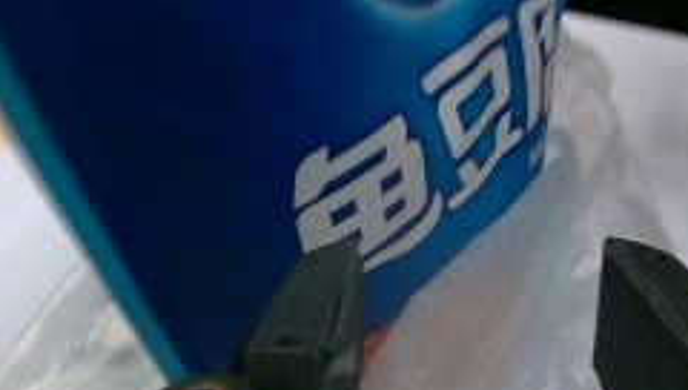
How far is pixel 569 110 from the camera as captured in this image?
380 millimetres

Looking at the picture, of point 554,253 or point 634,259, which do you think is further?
point 554,253

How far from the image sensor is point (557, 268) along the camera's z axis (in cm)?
28.4

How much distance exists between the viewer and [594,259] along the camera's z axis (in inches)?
11.27

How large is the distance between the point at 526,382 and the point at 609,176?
0.148m

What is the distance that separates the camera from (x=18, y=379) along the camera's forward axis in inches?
10.69

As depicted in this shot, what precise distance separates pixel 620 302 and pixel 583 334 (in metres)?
0.184

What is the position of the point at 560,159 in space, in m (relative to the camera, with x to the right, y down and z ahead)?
(0.125, -0.021, 0.348)

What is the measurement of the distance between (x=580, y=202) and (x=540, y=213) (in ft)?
0.086

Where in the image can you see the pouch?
(245, 90)

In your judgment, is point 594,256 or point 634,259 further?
point 594,256

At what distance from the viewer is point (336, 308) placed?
3.29 inches

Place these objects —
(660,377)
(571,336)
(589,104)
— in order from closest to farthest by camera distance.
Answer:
(660,377) < (571,336) < (589,104)

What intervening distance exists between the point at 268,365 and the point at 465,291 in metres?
0.218

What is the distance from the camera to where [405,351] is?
0.846 ft

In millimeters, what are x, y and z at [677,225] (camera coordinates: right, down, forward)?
(175, 15, 307)

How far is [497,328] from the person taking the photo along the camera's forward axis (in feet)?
0.868

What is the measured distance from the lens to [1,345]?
0.936ft
